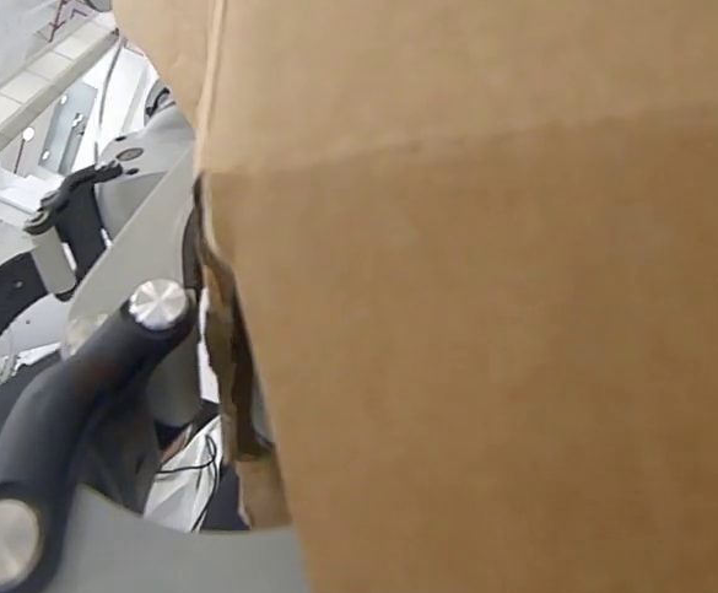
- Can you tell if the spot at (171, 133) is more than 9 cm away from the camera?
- Yep.
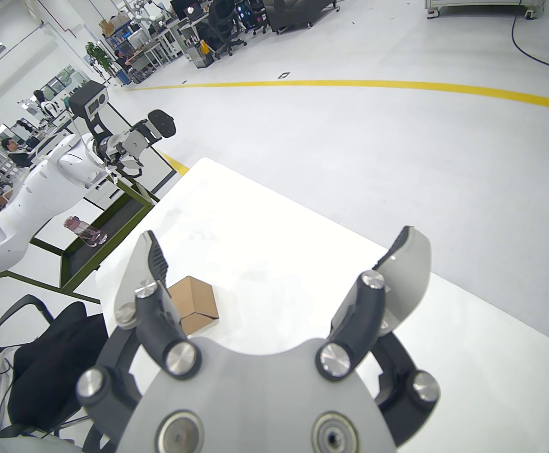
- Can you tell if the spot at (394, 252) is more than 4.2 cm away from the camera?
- Yep.
